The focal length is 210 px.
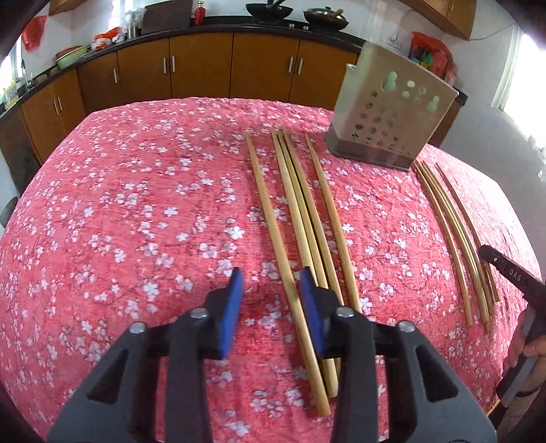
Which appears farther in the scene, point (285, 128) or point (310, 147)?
point (285, 128)

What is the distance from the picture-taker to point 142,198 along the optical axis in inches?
6.15

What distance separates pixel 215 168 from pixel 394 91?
19.9 centimetres

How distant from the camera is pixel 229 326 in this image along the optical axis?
77mm

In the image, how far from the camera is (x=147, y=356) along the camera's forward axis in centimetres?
5.2

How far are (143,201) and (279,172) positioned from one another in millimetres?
129

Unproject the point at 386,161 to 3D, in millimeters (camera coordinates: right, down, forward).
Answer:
(147, -80, 234)

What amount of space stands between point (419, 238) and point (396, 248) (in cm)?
4.1

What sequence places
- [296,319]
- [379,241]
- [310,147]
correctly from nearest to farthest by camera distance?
[296,319] → [379,241] → [310,147]

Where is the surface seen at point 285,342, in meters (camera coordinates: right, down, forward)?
(0.008, 0.071, 0.110)

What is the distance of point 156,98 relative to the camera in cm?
102.7

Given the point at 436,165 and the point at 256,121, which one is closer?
the point at 256,121

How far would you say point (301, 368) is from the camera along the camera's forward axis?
10.1cm

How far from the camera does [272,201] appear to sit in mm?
174

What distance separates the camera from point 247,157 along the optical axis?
0.678ft

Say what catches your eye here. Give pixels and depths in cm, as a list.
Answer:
- perforated metal utensil holder [386, 119]: 18.6 cm
- pink floral tablecloth [119, 222]: 13.9 cm

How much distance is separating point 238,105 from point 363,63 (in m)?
0.197

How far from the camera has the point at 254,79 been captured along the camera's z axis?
1.046 meters
